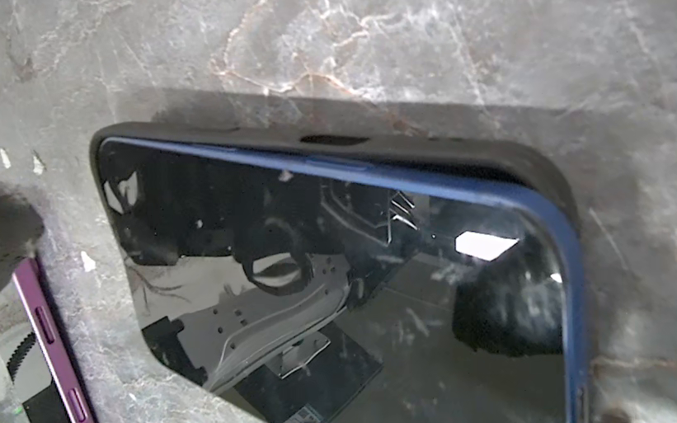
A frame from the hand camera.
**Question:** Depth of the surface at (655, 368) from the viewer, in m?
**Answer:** Looks like 0.097 meters.

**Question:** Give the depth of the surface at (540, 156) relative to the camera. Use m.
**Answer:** Estimated at 0.097 meters.

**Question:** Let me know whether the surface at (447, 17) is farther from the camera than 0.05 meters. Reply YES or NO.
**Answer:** YES

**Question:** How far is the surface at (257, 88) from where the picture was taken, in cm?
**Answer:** About 14.4 centimeters.

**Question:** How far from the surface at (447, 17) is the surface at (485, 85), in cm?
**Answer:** Looks like 1.4 centimeters.

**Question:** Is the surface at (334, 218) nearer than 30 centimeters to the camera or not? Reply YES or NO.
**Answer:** YES

